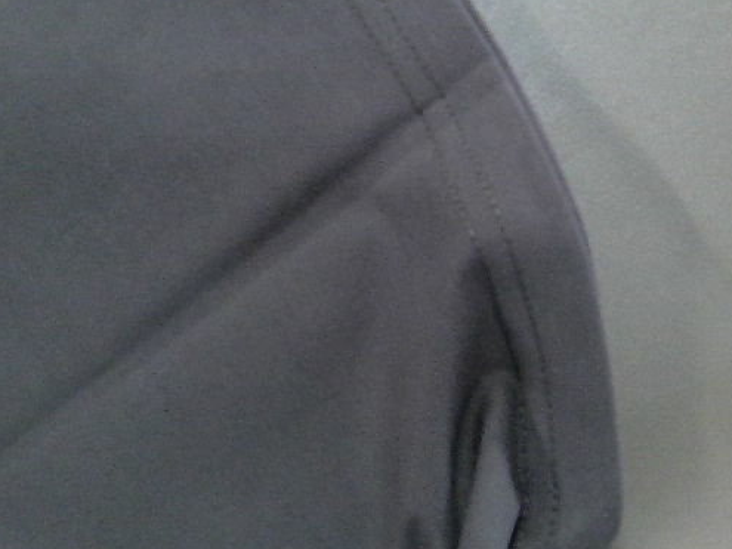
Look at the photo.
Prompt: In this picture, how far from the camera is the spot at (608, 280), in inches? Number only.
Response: 6.1

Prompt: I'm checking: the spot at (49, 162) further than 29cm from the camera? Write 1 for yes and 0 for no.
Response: 0

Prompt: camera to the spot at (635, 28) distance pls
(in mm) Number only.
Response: 157

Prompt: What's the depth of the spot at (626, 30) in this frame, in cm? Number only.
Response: 15.7

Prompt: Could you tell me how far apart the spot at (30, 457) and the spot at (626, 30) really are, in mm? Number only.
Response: 176

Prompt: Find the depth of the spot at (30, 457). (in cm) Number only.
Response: 17.0

